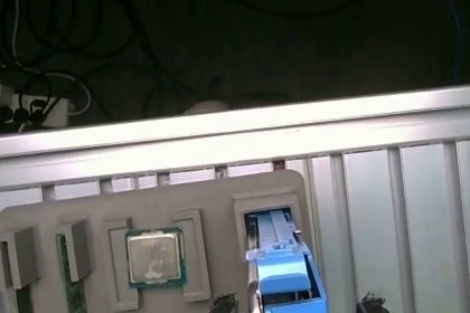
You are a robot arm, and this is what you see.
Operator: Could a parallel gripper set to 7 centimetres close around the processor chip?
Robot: yes
